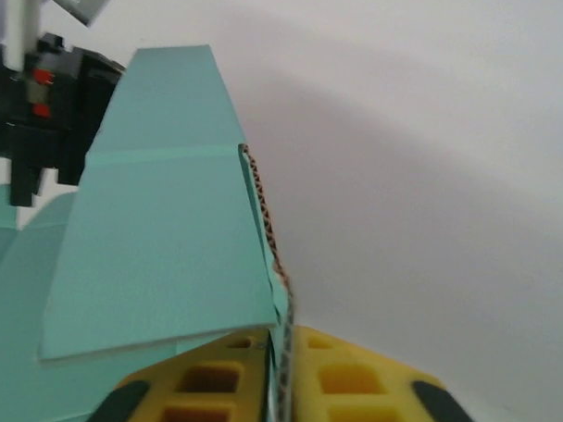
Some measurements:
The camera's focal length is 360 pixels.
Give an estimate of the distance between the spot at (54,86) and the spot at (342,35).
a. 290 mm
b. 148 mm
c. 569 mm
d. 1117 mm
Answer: a. 290 mm
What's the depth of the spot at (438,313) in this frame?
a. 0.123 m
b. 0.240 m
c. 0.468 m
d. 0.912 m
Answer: b. 0.240 m
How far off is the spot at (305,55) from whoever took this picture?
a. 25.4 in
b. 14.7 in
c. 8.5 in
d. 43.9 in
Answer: b. 14.7 in
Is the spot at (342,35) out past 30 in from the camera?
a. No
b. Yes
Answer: a. No
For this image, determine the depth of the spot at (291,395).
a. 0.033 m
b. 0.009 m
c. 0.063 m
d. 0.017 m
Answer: c. 0.063 m
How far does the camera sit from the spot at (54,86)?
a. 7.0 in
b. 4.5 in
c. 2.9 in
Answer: a. 7.0 in
